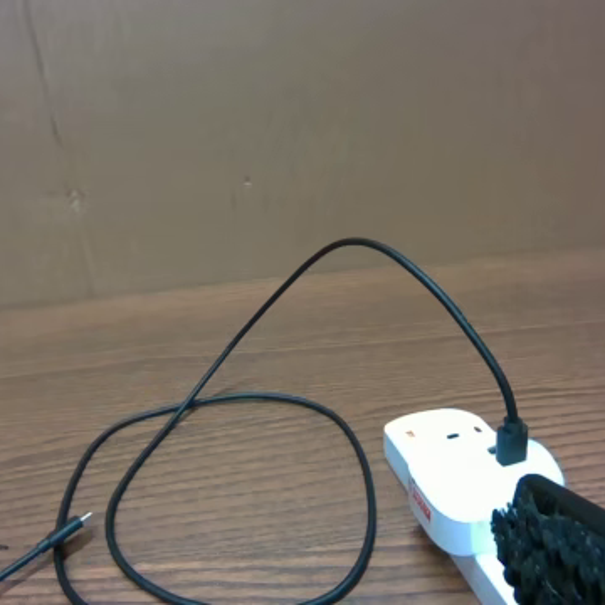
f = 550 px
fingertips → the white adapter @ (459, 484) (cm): 20
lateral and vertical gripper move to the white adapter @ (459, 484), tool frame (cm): 10 to the right, 12 down
